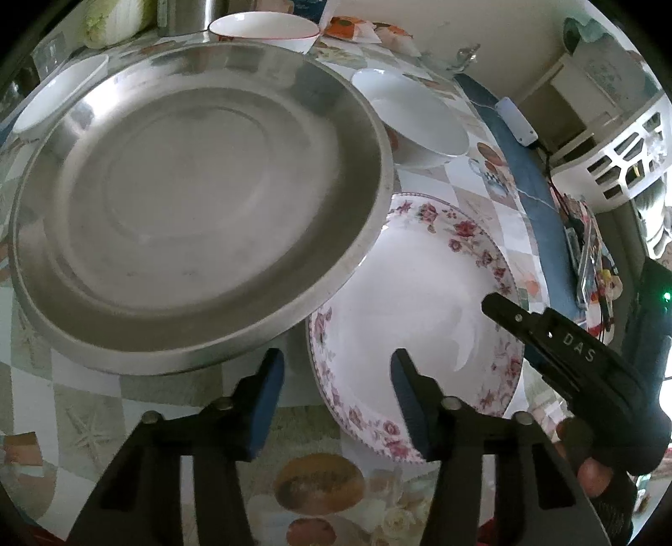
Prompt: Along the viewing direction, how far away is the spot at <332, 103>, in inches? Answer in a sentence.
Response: It's about 5.6in away.

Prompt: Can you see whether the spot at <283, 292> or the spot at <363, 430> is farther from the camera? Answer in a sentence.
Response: The spot at <363, 430> lies farther out.

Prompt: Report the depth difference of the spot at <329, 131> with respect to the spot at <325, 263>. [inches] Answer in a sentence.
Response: The spot at <329, 131> is 1.8in farther back.

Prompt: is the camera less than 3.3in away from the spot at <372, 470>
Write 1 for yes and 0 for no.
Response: 0

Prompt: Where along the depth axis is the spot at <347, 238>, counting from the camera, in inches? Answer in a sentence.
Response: I'd estimate 4.3in.

